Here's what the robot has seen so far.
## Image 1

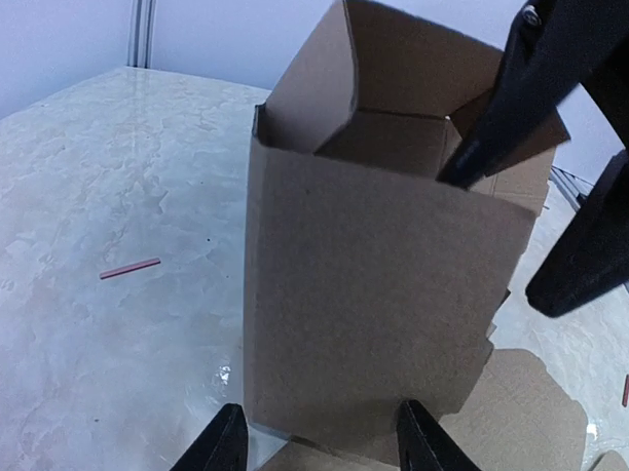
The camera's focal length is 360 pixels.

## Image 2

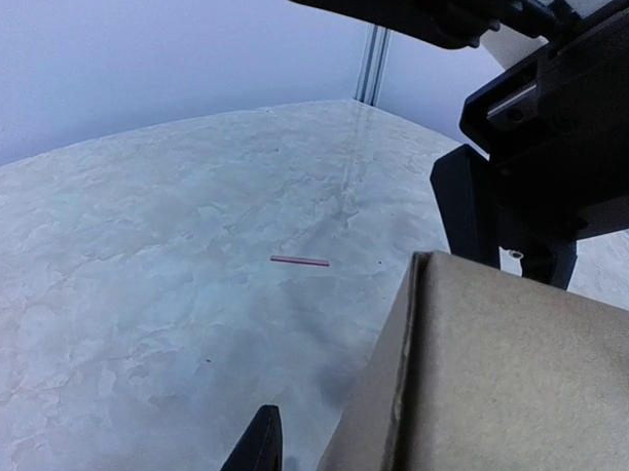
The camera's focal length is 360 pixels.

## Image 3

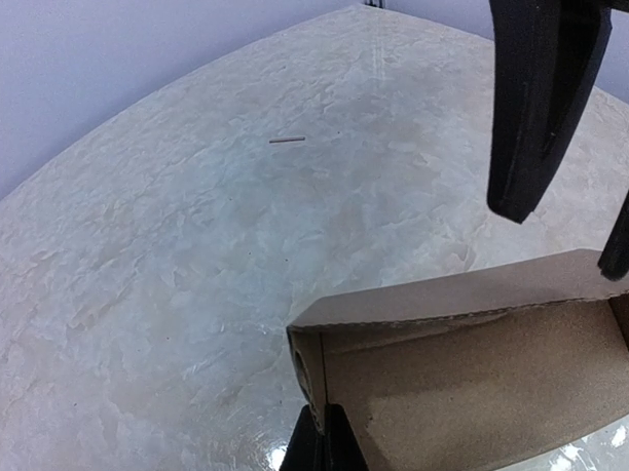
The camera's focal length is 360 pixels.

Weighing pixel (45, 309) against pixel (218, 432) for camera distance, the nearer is pixel (218, 432).
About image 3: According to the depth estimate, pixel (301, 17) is 58.9 cm from the camera.
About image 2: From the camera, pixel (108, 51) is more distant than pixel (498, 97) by 20.4 cm.
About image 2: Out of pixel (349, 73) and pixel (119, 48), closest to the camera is pixel (119, 48).
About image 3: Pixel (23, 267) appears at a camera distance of 30.1 cm.
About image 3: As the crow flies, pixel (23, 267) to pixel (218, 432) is 29.0 cm.
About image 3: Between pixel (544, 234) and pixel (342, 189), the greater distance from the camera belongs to pixel (342, 189).
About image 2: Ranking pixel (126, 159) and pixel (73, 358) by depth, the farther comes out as pixel (126, 159).
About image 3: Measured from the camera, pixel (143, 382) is 21.3 cm away.
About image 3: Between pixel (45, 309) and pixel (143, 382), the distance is 14.1 cm.
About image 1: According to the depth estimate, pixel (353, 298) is 8.2 cm from the camera.
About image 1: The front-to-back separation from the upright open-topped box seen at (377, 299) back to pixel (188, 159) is 20.2 cm.
